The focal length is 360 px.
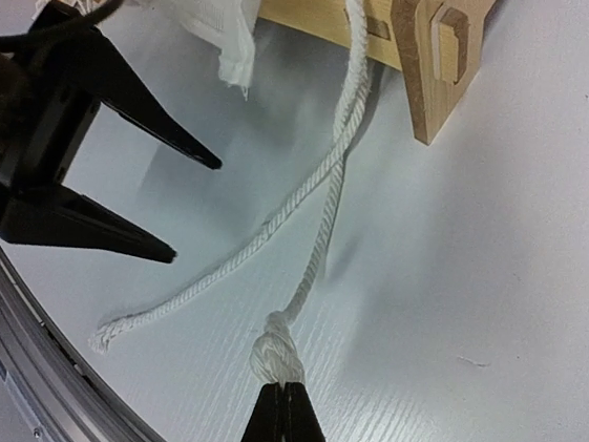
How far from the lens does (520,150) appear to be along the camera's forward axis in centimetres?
16.7

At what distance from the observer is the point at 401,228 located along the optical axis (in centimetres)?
18.6

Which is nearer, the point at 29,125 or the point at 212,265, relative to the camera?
the point at 29,125

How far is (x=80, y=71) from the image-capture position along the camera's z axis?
113 millimetres

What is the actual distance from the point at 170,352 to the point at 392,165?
18.6 cm

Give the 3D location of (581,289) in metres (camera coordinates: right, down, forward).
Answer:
(0.146, 0.035, 0.142)

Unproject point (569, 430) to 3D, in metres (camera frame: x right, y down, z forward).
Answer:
(0.142, 0.109, 0.127)

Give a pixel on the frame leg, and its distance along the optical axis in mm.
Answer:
[442,47], 113 mm

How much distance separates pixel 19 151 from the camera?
4.24 inches

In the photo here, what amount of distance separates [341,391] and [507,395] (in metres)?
0.088

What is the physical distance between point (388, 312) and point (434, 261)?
0.035m

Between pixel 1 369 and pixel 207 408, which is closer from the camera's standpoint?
pixel 207 408

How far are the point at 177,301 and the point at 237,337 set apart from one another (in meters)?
0.051

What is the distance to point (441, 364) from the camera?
6.42 inches

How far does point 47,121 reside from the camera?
0.113 m

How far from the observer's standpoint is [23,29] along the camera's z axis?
1.460 ft

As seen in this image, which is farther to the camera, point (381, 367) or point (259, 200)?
point (259, 200)

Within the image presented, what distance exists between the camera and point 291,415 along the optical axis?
0.075 metres
